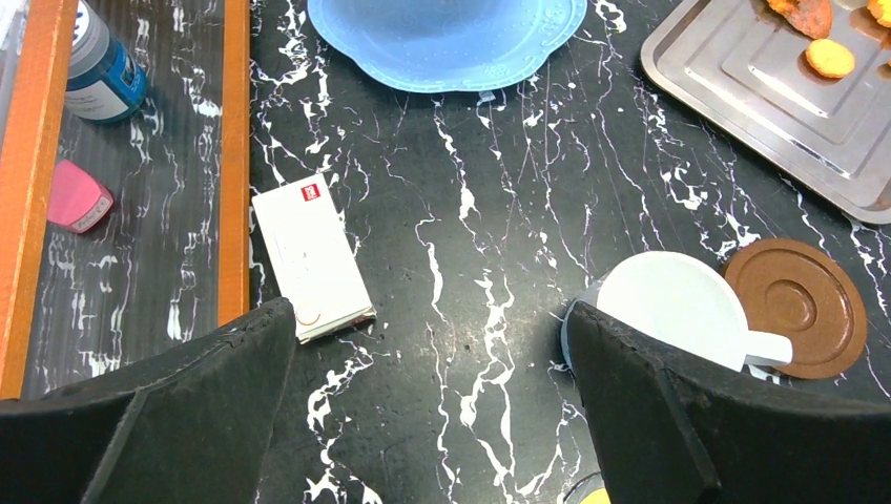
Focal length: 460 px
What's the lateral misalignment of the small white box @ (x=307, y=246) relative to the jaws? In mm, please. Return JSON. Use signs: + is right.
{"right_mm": -89}
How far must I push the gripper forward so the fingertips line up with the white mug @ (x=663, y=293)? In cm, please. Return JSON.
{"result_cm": 7.7}
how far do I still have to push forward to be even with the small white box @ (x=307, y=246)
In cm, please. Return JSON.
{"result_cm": 12.9}
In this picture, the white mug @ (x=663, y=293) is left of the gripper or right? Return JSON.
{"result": "right"}
